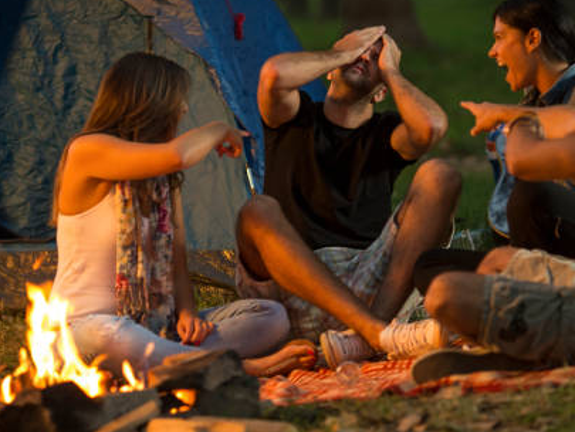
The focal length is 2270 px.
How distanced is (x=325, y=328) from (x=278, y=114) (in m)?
0.93

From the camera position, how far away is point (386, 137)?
963 centimetres

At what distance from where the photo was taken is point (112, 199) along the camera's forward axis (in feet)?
27.5

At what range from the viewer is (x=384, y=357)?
9062 millimetres

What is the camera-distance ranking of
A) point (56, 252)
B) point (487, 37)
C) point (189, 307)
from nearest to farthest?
point (189, 307)
point (56, 252)
point (487, 37)

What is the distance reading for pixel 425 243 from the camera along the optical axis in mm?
8940

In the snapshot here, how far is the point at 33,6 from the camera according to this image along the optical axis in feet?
43.5

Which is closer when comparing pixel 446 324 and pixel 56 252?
pixel 446 324

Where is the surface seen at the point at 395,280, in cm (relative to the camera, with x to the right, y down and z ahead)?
(43, 26, 898)

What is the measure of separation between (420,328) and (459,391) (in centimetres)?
114

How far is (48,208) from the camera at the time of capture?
13512mm

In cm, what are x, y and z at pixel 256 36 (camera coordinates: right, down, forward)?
(-18, -103, 1304)

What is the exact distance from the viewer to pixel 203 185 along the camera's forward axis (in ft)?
40.2

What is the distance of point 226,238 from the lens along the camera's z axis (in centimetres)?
1187

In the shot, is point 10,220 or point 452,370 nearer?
point 452,370

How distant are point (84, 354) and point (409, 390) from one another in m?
1.28

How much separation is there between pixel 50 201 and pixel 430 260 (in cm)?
540

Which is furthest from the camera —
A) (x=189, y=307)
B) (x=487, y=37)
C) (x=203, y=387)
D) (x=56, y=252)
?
(x=487, y=37)

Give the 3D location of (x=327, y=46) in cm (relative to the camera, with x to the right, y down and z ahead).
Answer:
(60, -256, 3413)

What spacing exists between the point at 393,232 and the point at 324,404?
1.52m

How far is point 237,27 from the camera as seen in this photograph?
12.5 meters

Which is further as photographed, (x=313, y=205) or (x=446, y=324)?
(x=313, y=205)

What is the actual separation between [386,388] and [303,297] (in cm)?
123
